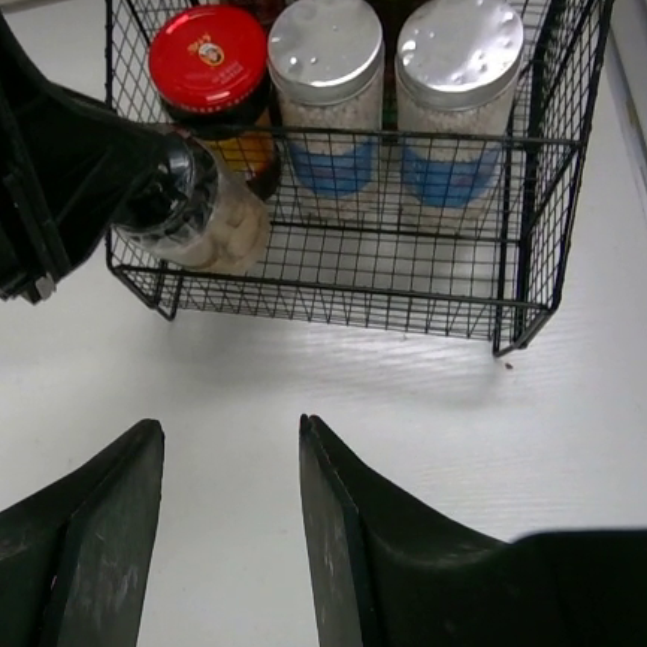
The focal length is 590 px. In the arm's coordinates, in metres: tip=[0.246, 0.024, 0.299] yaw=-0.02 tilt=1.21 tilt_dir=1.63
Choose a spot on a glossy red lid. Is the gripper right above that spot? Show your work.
Glossy red lid: pixel (209, 53)
Spot straight below the gripper: (329, 505)
Error right in the picture ~ -0.035 m
Error up in the picture ~ 0.223 m
Picture right, in the arm's axes = (cos(yaw), sin(yaw)) = (cos(-0.02), sin(-0.02)) = (1.000, -0.020)
Picture up, in the arm's axes = (-sin(yaw), cos(yaw)) = (0.020, 1.000)
Move = error right * picture right + error up * picture up = -0.035 * (1.000, -0.020) + 0.223 * (0.020, 1.000) = (-0.031, 0.224) m
Goal = tip + move = (0.246, 0.024) + (-0.031, 0.224) = (0.215, 0.248) m
Length of the move = sqrt((-0.031)**2 + 0.224**2) = 0.226 m
Lined up (within 0.02 m)? 0.226 >= 0.02, so no
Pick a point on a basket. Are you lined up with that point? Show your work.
Basket: pixel (375, 259)
Spot straight below the gripper: (329, 505)
Error right in the picture ~ 0.045 m
Error up in the picture ~ 0.178 m
Picture right, in the arm's axes = (cos(yaw), sin(yaw)) = (cos(-0.02), sin(-0.02)) = (1.000, -0.020)
Picture up, in the arm's axes = (-sin(yaw), cos(yaw)) = (0.020, 1.000)
Move = error right * picture right + error up * picture up = 0.045 * (1.000, -0.020) + 0.178 * (0.020, 1.000) = (0.049, 0.177) m
Goal = tip + move = (0.246, 0.024) + (0.049, 0.177) = (0.295, 0.201) m
Length of the move = sqrt(0.049**2 + 0.177**2) = 0.184 m
Lined up (within 0.02 m)? 0.184 >= 0.02, so no
